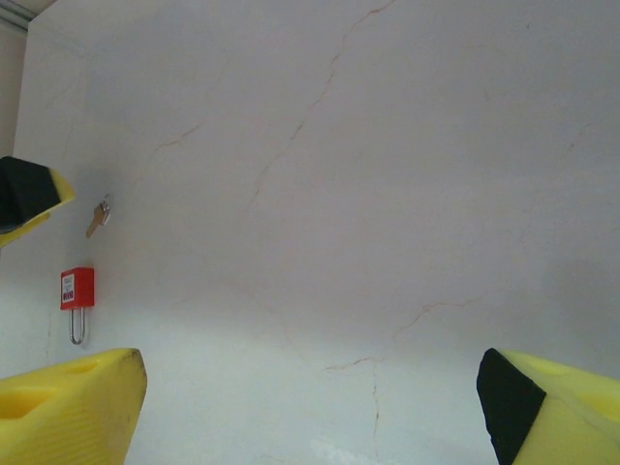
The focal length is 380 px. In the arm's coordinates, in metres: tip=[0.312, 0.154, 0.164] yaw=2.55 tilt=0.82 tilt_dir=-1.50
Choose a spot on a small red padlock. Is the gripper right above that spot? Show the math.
Small red padlock: pixel (78, 280)
Spot straight below the gripper: (456, 324)
Error right in the image ≈ -0.406 m
Error up in the image ≈ 0.027 m
Image right, in the arm's axes = (cos(yaw), sin(yaw)) = (cos(2.55), sin(2.55)) = (-0.830, 0.558)
Image up, in the arm's axes = (-sin(yaw), cos(yaw)) = (-0.558, -0.830)
Move = error right * image right + error up * image up = -0.406 * (-0.830, 0.558) + 0.027 * (-0.558, -0.830) = (0.322, -0.249) m
Target = tip + move = (0.312, 0.154) + (0.322, -0.249) = (0.634, -0.095) m
Distance to move = sqrt(0.322^2 + (-0.249)^2) = 0.407 m
Lined up (within 0.02 m)? 0.407 >= 0.02, so no
